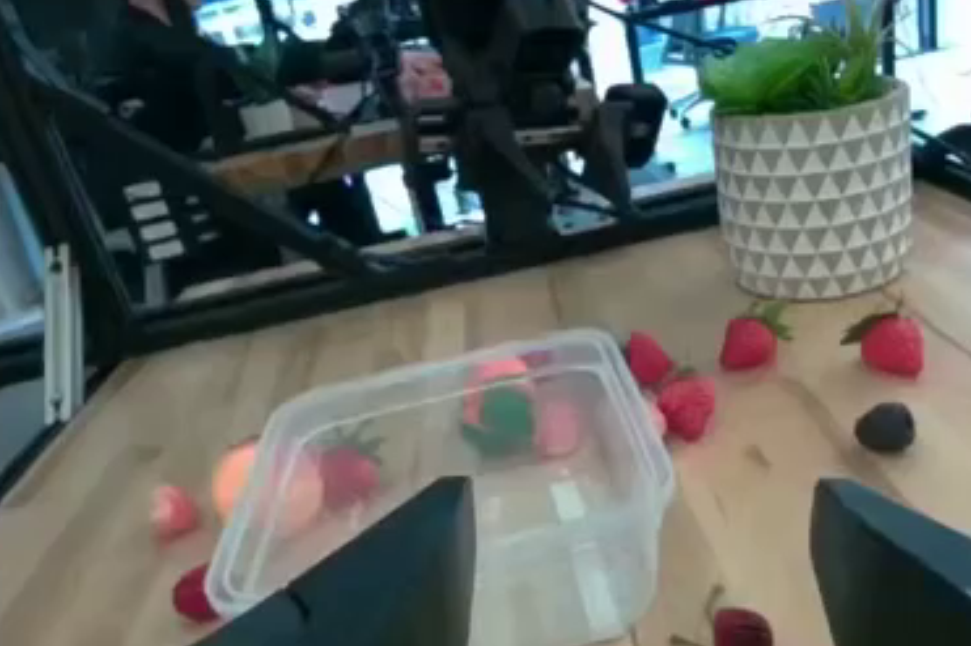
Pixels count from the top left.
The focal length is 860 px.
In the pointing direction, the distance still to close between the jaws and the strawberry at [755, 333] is 38.6 centimetres.
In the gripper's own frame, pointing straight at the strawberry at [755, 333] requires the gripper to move down.
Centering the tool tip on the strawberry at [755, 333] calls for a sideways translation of 9.0 centimetres to the right.
